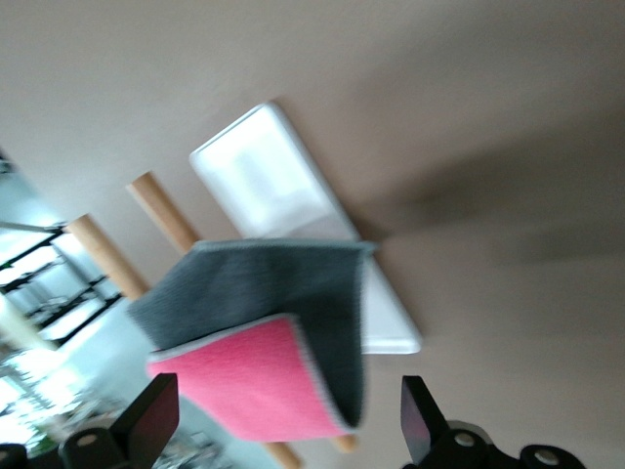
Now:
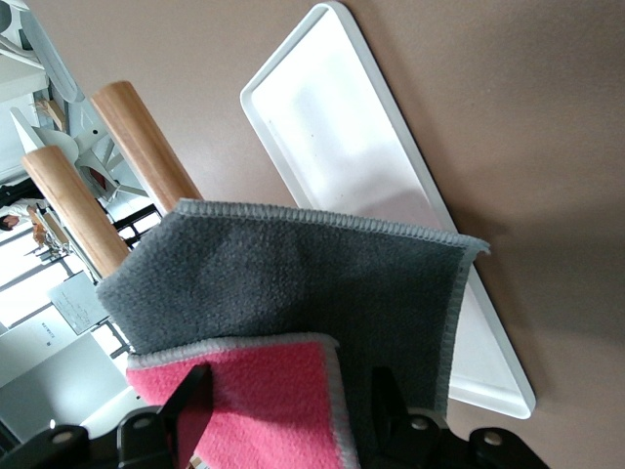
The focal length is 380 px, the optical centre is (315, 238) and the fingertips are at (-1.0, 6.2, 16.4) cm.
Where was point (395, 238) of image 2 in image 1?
[324, 247]
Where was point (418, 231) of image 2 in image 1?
[337, 241]
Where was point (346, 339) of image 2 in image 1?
[303, 312]
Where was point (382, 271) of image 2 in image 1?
[316, 269]
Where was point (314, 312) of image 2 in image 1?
[281, 300]
